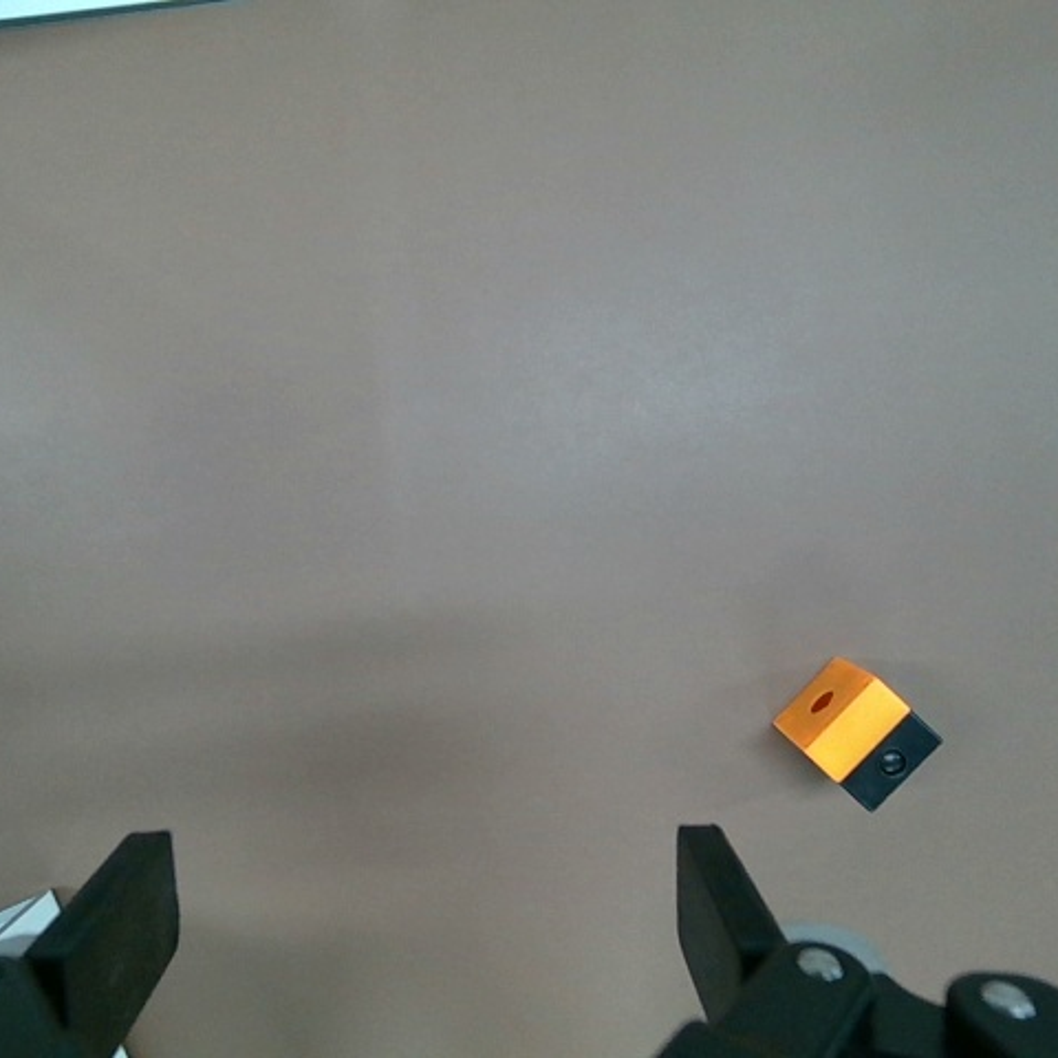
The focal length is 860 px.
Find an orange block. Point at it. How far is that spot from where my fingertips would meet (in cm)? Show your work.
Where the fingertips would meet: at (427, 843), depth ≈ 16.4 cm
Orange block: at (843, 715), depth ≈ 57.4 cm
Ahead = object depth − fingertip depth = 57.4 − 16.4 = 41.0 cm
Right of the fingertips ≈ 25.3 cm
Down from the fingertips ≈ 6.4 cm
Total distance = √(ahead² + right² + down²) = √(41.0² + 25.3² + 6.4²) = 48.6 cm
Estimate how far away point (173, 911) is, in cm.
16.2
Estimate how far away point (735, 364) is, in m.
0.635
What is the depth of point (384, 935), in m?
0.673
